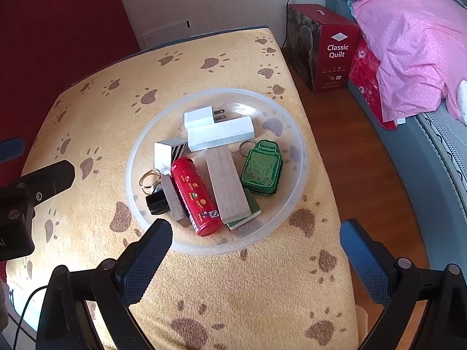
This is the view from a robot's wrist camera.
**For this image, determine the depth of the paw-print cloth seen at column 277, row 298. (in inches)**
The camera is 6.9 in from the paw-print cloth seen at column 277, row 298.

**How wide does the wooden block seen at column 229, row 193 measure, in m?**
Looks like 0.029 m.

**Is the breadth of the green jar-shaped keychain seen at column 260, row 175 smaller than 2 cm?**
No.

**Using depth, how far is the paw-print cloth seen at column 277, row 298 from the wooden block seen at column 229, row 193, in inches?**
4.8 in or so.

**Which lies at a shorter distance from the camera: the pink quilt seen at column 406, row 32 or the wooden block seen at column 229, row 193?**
The wooden block sits closer.

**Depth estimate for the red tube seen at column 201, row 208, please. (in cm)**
The depth is 19.8 cm.

